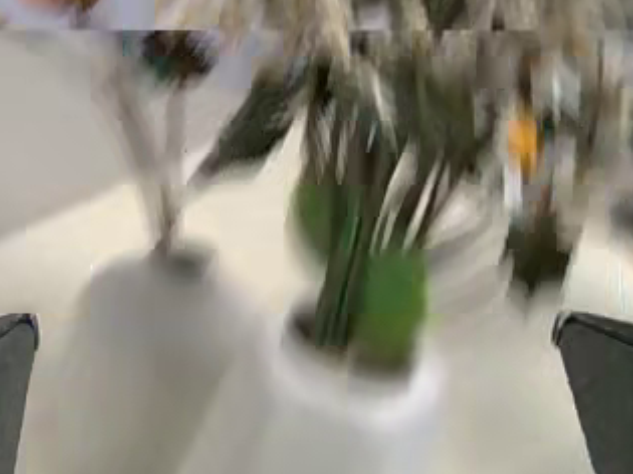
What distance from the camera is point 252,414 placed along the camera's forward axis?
0.164 metres

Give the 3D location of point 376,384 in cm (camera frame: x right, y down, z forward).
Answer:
(1.2, 3.0, 16.2)

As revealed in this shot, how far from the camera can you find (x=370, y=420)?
157 millimetres

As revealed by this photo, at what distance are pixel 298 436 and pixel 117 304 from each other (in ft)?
0.411

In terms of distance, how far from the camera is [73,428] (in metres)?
0.271

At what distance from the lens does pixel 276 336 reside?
16.8 cm

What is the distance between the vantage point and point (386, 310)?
0.171 meters

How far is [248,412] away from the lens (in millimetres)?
165

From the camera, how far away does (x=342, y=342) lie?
6.72 inches

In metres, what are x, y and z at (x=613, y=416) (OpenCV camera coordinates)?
(0.034, 0.021, 0.094)

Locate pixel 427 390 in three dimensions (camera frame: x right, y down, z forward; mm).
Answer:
(23, 32, 168)

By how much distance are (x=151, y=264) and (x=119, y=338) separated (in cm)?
2.9

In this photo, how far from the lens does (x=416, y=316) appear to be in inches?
6.87

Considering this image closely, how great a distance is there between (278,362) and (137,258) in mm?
131

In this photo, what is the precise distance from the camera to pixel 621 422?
0.093 m
